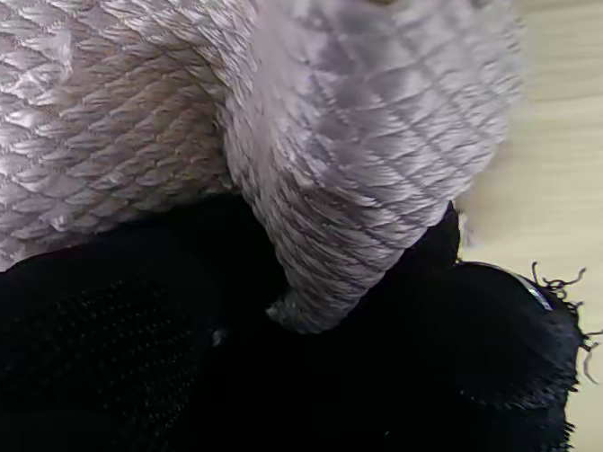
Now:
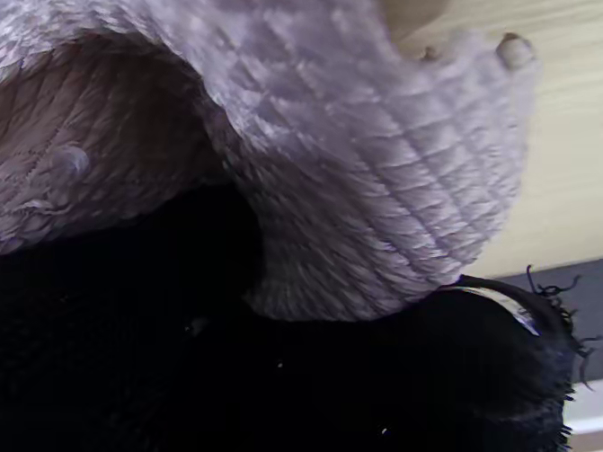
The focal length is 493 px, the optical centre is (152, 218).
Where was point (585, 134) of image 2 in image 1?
[598, 391]
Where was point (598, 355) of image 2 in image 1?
out of view
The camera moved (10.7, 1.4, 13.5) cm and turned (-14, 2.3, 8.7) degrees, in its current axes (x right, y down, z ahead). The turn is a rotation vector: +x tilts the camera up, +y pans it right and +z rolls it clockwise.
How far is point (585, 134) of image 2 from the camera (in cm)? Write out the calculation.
Same point in image 1: (598, 391)
Lens distortion: too large to triangulate
Depth: about 13.5 cm
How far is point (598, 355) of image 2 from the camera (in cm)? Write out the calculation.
Same point in image 1: out of view, so can't triangulate
Depth: about 37.1 cm
